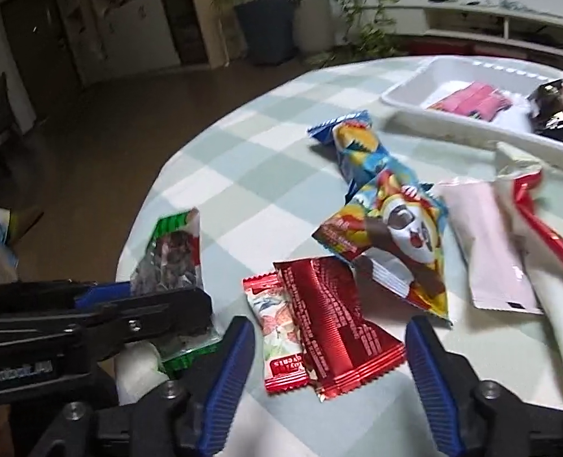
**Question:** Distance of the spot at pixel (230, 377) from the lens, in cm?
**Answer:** 9

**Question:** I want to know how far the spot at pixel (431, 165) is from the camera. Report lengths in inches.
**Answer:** 10

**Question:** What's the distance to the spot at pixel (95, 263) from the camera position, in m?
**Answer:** 1.18

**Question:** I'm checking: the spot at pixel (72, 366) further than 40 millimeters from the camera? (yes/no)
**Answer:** Yes.

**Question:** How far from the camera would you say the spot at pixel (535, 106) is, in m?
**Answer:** 0.25

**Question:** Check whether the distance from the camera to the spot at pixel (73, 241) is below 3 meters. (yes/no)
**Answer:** Yes.

